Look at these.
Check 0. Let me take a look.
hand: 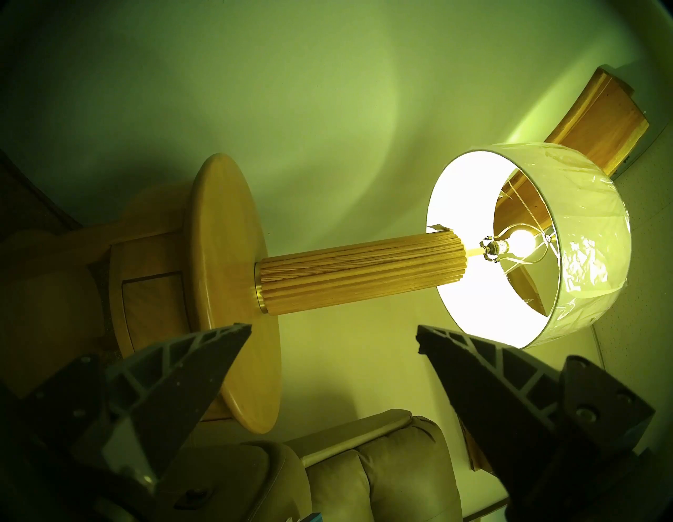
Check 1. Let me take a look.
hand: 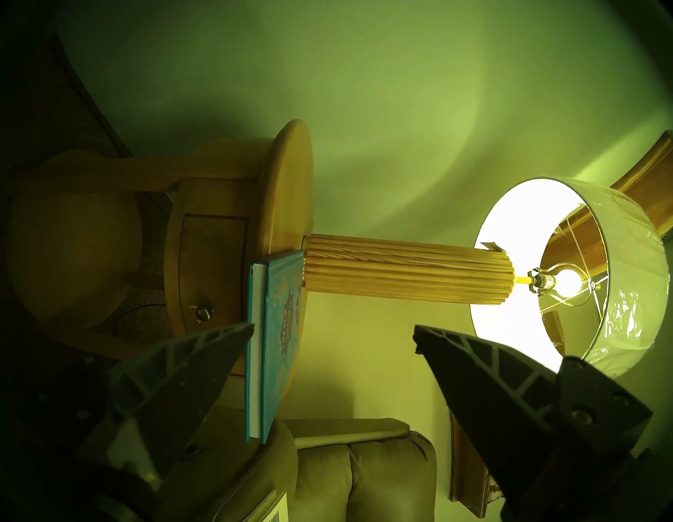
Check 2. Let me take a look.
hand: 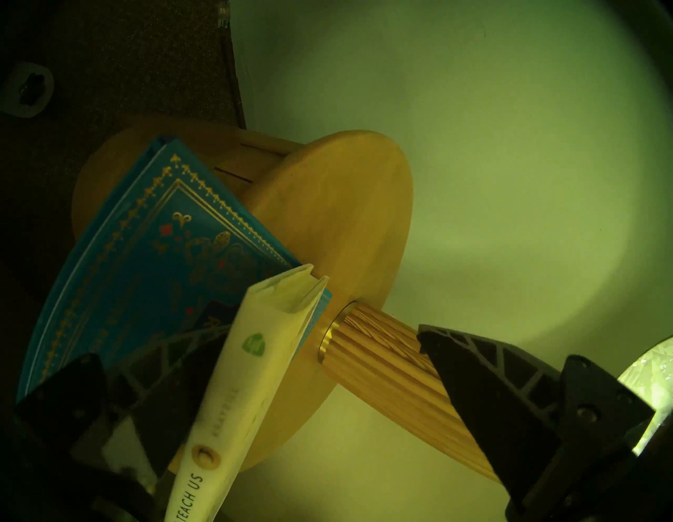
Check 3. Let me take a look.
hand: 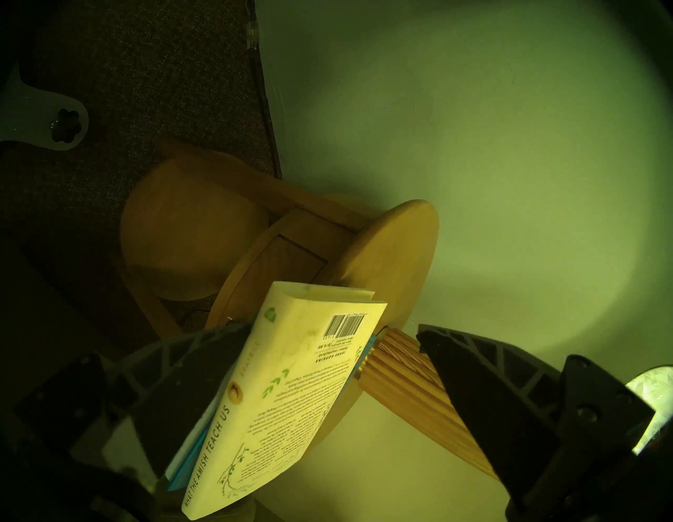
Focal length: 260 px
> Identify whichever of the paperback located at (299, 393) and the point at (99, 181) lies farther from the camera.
the point at (99, 181)
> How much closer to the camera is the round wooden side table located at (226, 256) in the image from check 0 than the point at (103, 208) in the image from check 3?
0.194 m
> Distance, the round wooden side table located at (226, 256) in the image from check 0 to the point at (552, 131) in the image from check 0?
approx. 1.032 m
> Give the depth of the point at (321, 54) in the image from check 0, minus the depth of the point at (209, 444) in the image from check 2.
0.360 m
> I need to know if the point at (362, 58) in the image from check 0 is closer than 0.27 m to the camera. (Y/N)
N
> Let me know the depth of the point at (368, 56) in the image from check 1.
approx. 0.453 m
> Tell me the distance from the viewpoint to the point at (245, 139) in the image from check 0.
approx. 0.585 m
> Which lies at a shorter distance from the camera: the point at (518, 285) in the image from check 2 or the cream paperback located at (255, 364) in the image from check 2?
the cream paperback located at (255, 364) in the image from check 2
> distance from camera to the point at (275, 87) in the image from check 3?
approx. 0.691 m
